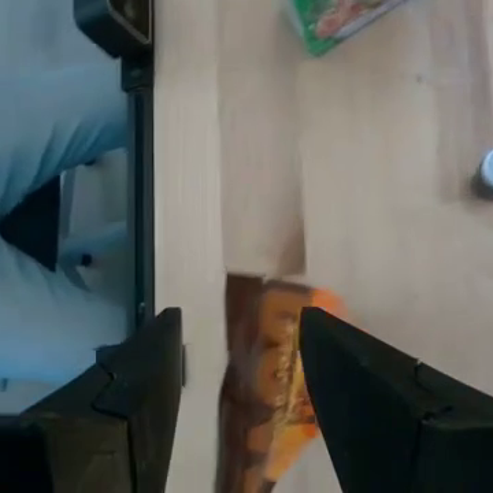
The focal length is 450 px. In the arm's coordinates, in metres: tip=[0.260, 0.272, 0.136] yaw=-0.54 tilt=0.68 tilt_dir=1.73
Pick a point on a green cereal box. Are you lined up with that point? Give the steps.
Green cereal box: at (326, 19)
Going straight down, the gripper lands at: (277, 322)
Error right in the picture: about 0.007 m
Error up in the picture: about 0.149 m
Picture right, in the arm's axes = (cos(yaw), sin(yaw)) = (cos(-0.54), sin(-0.54)) = (0.858, -0.514)
Picture up, in the arm's axes = (-sin(yaw), cos(yaw)) = (0.514, 0.858)
Move = error right * picture right + error up * picture up = 0.007 * (0.858, -0.514) + 0.149 * (0.514, 0.858) = (0.083, 0.124) m
Goal = tip + move = (0.260, 0.272) + (0.083, 0.124) = (0.343, 0.396) m
Distance to move = sqrt(0.083^2 + 0.124^2) = 0.149 m
Lined up (within 0.02 m)? 0.149 >= 0.02, so no
